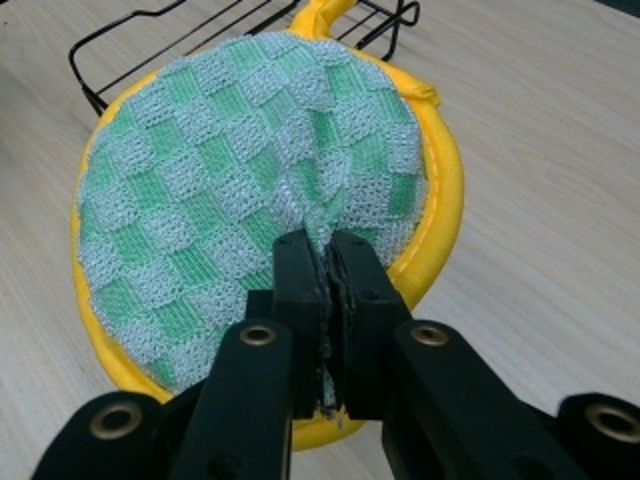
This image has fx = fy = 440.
From the lens, the spot at <485, 273> is about 25 cm away.
The spot at <485, 273> lies at a distance from the spot at <283, 91> of about 18 cm.
The range from the camera to the spot at <595, 327> is 24 cm.
Between the spot at <31, 327> and the spot at <225, 283>, the lens is nearest to the spot at <225, 283>.
From the look of it, the spot at <145, 379> is 12 cm from the camera.
The spot at <283, 91> lies at roughly 12 cm from the camera.
The camera is separated from the spot at <21, 413> by 22 cm.
